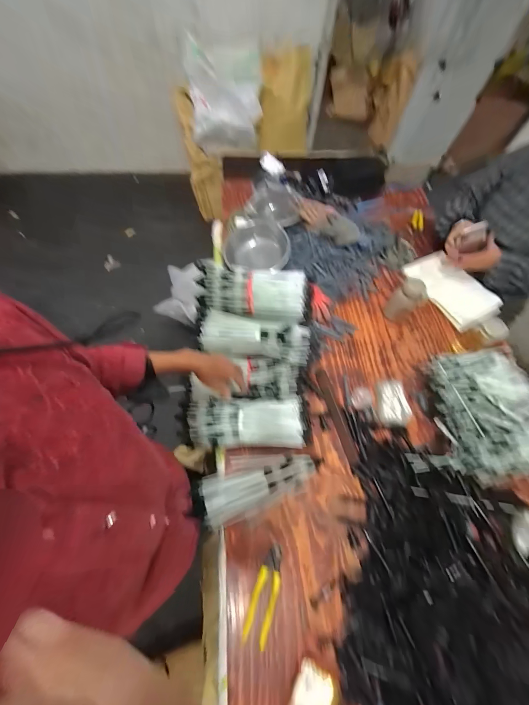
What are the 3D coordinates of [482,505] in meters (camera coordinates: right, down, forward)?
(0.525, 0.367, 0.656)

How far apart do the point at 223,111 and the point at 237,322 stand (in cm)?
228.8

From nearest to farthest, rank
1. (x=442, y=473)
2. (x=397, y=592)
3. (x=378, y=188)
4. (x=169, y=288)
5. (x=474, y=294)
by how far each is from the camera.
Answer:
(x=397, y=592)
(x=442, y=473)
(x=474, y=294)
(x=378, y=188)
(x=169, y=288)

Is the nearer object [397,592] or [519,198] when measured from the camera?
[397,592]

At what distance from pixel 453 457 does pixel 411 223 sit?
99.1 centimetres

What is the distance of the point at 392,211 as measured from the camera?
1.238 meters

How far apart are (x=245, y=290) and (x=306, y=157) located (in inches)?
35.17

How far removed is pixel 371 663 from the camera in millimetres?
530

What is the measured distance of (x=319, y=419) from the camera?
0.754 m

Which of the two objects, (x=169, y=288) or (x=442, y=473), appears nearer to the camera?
(x=442, y=473)

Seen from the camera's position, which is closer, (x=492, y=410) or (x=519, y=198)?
(x=492, y=410)

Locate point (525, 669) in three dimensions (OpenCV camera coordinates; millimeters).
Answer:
(517, 628, 539)

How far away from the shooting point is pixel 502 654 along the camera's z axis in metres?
0.545

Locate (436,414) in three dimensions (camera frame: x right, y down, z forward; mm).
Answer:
(471, 169, 748)

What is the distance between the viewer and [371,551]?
0.603 meters

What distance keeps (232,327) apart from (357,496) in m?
0.518

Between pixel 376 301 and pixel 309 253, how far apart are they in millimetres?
295

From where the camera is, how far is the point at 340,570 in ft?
1.956

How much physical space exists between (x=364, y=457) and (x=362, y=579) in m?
0.251

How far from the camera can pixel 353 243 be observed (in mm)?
1016

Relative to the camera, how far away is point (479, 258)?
3.138 feet

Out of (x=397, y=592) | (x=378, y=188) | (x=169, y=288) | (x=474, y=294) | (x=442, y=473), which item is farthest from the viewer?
(x=169, y=288)

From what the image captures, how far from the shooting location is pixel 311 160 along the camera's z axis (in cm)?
119.9
